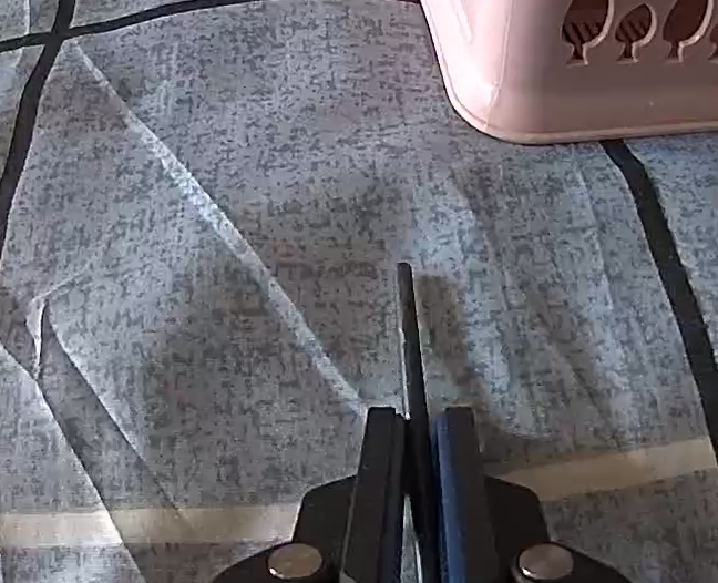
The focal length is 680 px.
Q1. Estimate the distance that separates the spot at pixel (178, 94) and the spot at pixel (506, 190). In metres, please. Answer in JSON.
A1. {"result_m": 0.09}

Q2. Depth estimate for the spot at pixel (506, 190), please. In metres, please. Answer in JSON.
A2. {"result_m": 0.16}

Q3. What distance separates the spot at pixel (693, 381) from the spot at pixel (444, 377) (metres)? Answer in JSON.
A3. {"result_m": 0.05}

Q4. What's the straight distance from the spot at pixel (198, 182) over to the spot at pixel (120, 202) (metres)? Answer in JSON.
A4. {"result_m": 0.02}

Q5. What's the z-distance of the spot at pixel (120, 202) from the camera (metres)? Answer in JSON.
A5. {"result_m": 0.16}

